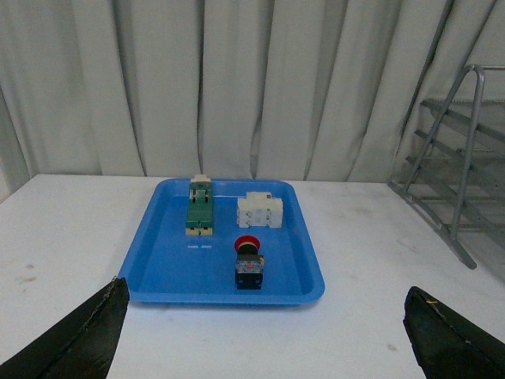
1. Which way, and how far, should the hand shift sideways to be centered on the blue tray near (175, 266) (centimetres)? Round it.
left by 9 cm
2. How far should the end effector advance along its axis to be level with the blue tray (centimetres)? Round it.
about 31 cm
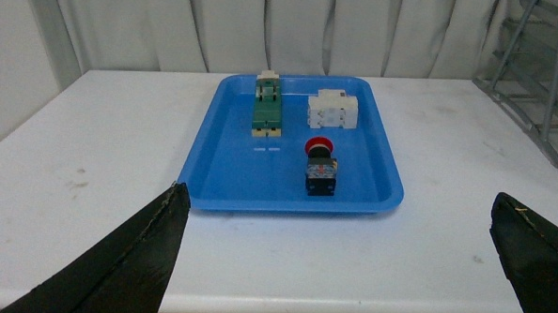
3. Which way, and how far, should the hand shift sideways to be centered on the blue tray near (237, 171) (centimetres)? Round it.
left by 9 cm
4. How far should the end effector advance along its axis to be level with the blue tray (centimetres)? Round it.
about 31 cm
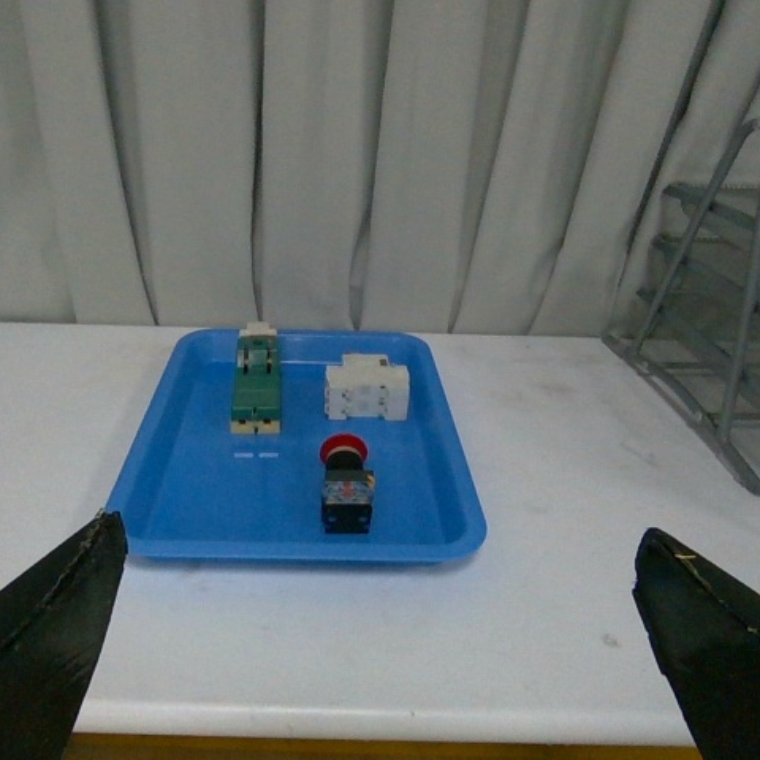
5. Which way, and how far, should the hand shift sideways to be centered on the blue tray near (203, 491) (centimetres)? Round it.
left by 9 cm
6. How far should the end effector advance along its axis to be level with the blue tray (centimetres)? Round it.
about 31 cm
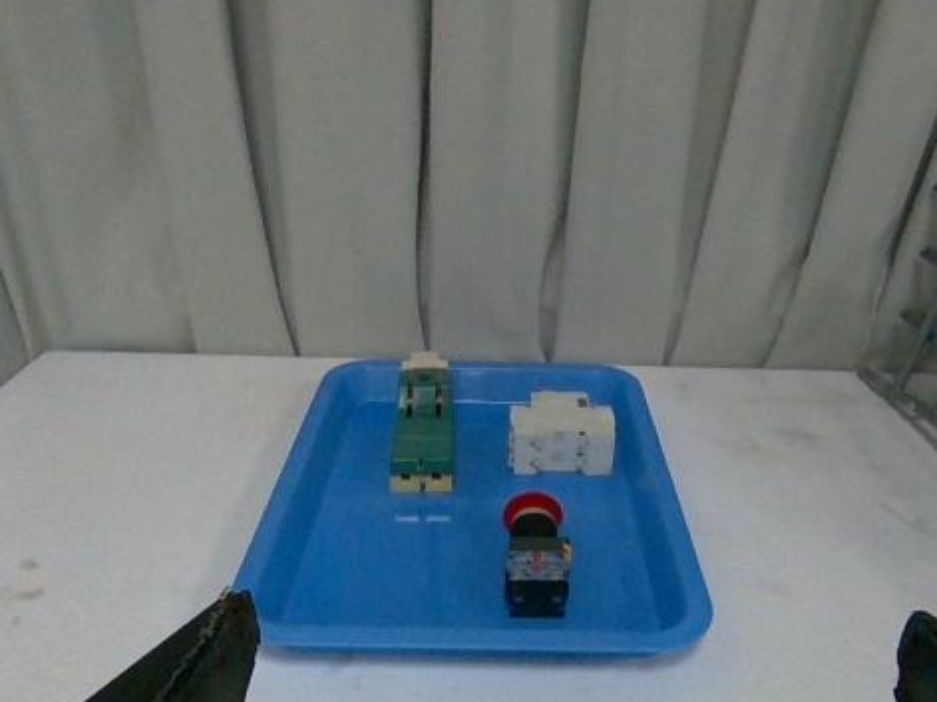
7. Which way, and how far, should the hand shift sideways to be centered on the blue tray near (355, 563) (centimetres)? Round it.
left by 9 cm
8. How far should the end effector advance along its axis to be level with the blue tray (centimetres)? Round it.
about 31 cm
